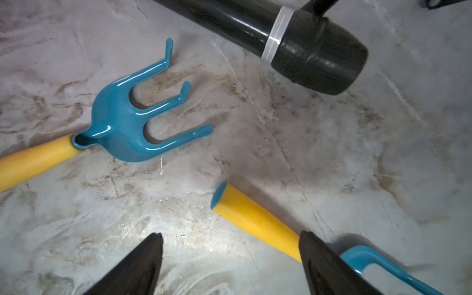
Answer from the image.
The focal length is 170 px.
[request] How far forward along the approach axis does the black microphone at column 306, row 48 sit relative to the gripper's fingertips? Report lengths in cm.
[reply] 7.0 centimeters.
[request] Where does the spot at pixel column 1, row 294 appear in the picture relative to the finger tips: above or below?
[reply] Below.
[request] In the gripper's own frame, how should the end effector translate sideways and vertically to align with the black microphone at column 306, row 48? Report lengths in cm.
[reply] Right: 5.0 centimeters / up: 9.4 centimeters.
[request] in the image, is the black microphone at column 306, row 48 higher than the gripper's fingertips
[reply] Yes.
